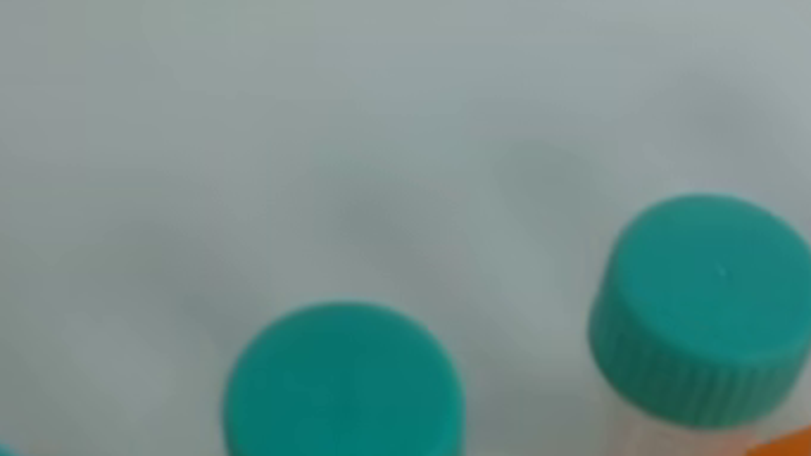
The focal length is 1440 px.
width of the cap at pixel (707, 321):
0.021 m
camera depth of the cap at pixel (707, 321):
0.139 m
